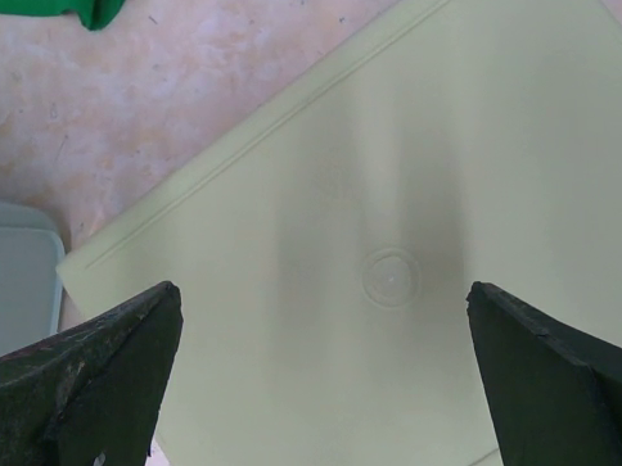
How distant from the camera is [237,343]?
226 mm

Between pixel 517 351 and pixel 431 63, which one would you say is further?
pixel 431 63

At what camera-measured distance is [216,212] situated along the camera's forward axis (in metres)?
0.228

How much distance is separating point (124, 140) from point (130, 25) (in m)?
0.075

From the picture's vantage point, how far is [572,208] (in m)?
0.193

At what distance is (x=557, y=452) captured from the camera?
9.1 centimetres

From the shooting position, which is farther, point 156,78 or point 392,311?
point 156,78

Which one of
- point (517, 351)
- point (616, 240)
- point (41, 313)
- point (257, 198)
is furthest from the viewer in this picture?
point (41, 313)

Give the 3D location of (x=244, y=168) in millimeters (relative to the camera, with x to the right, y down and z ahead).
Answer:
(-29, -29, 225)

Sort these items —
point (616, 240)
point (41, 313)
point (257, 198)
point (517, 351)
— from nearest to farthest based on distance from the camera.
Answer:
1. point (517, 351)
2. point (616, 240)
3. point (257, 198)
4. point (41, 313)

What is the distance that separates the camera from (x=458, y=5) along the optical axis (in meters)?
0.203

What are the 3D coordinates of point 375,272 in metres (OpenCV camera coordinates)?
(0.027, 0.017, 0.212)

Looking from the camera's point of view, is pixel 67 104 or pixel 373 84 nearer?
pixel 373 84

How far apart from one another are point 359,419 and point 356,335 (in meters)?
0.035

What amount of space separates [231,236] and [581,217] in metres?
0.146

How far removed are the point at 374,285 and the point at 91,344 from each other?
0.133 m

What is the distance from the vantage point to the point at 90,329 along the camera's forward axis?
106mm

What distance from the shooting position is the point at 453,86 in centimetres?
20.4

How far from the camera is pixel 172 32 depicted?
0.322m

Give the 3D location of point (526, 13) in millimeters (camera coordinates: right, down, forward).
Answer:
(87, -89, 197)

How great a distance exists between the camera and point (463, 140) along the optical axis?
0.203m

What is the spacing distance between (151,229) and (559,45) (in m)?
0.192

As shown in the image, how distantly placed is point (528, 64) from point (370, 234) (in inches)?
3.71
